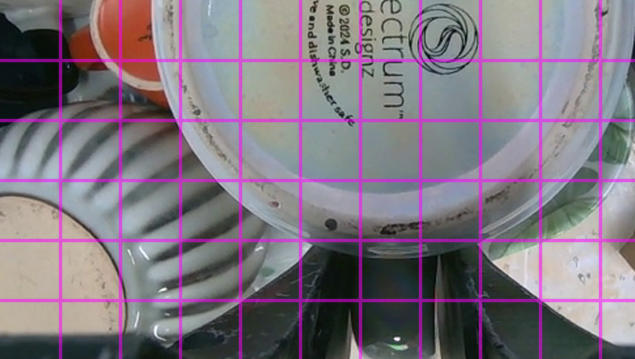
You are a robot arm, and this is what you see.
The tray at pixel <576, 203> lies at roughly 185 mm from the camera.
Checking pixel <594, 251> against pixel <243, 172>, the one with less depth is pixel <243, 172>.
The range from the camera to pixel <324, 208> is 99 mm.
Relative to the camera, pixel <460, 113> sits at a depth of 91 mm.
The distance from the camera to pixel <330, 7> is 94 mm.
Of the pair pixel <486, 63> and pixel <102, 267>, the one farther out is pixel <102, 267>.
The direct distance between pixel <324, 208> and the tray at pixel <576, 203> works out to 123 mm.
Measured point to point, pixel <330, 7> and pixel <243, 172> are 32 mm apart.
